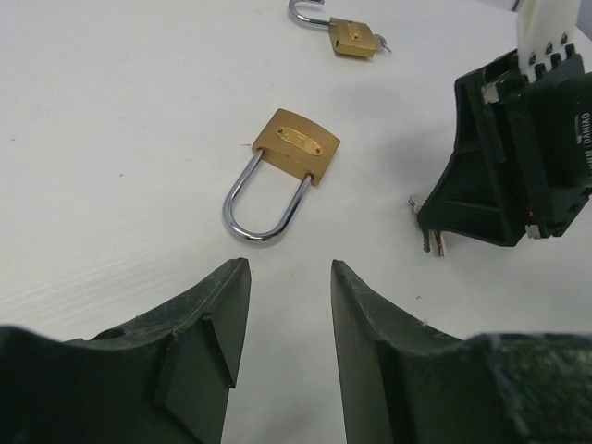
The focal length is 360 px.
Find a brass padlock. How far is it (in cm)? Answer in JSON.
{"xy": [297, 145], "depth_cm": 27.0}
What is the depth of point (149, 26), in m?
0.31
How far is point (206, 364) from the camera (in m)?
0.09
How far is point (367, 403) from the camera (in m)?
0.06
